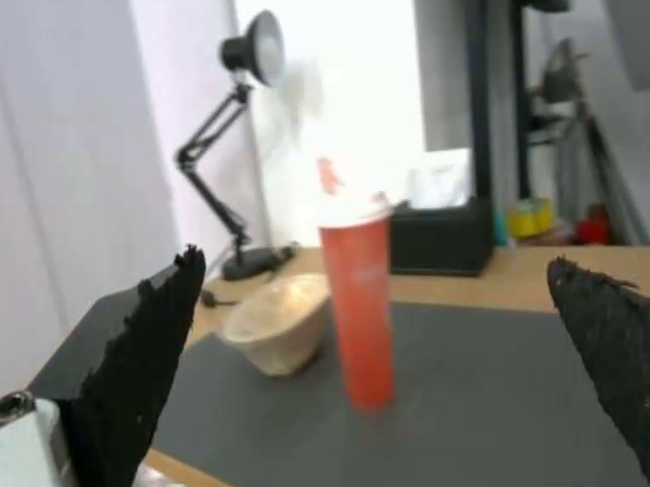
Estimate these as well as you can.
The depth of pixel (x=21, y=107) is 1113mm.
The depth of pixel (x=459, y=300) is 683mm.
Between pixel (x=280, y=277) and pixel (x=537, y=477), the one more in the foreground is pixel (x=537, y=477).
